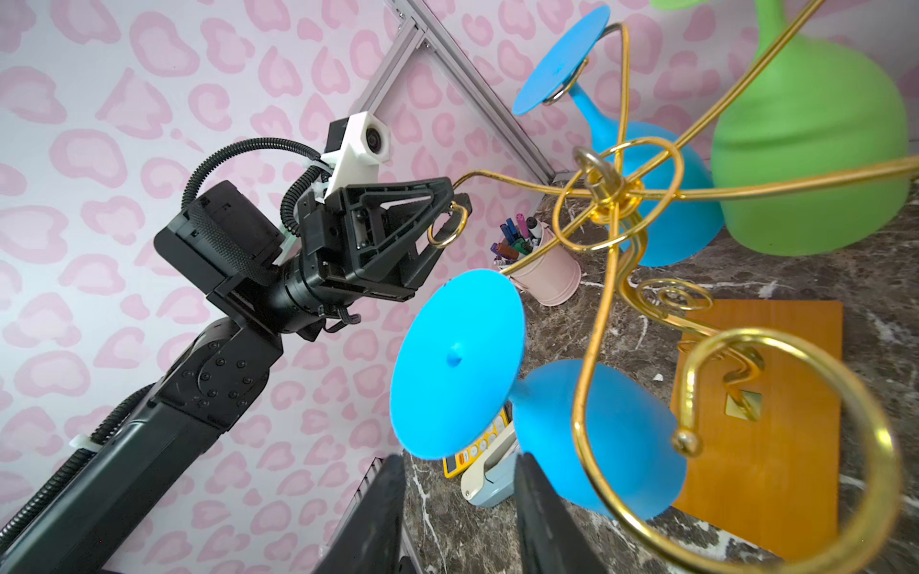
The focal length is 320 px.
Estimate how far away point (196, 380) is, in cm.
24.1
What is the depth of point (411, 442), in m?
0.123
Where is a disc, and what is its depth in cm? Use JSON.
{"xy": [461, 355], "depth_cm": 13.6}
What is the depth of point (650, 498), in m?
0.178
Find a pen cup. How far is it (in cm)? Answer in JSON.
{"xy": [550, 278], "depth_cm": 51.2}
